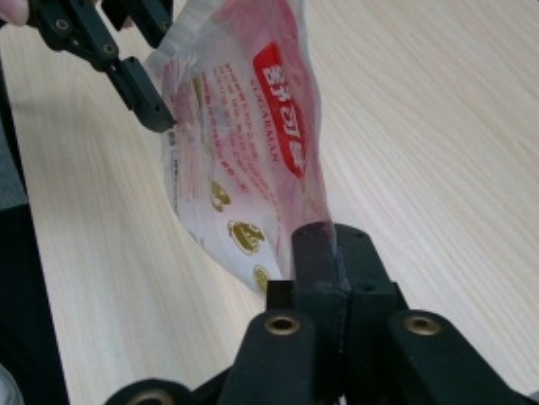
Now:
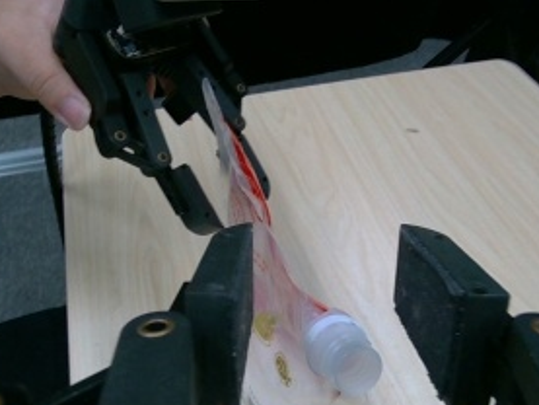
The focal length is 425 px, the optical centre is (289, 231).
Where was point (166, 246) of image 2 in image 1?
[111, 122]
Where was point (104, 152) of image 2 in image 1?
moved
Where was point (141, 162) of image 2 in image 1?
moved
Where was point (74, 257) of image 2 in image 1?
[27, 141]
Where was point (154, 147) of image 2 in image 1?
moved
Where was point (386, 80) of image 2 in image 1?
out of view
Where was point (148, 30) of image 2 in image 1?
out of view
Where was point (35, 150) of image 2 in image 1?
out of view
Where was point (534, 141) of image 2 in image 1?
out of view
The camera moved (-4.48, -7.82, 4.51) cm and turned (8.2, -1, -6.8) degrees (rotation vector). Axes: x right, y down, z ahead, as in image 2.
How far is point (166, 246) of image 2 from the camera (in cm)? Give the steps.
Match in image 1: (111, 122)
Lens distortion: small
Corrected for the turn = (111, 122) rotated by (-8.2, 1, 6.8) degrees = (135, 166)
Shift in y = 166 - 246 = -80 px
Pixels from centre = 166 - 231 = -65 px
Depth = (focal length × move down - pixels from centre × move ahead) / shift = (425 × (-7.82) - (-65) × 4.51) / (-80) = (-3323.5 - (-293.15)) / (-80) = -3030.35 / (-80) = 37.9 cm
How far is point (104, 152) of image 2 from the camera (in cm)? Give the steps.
Match in image 1: it moved, so can't triangulate
Depth ≈ 20.8 cm
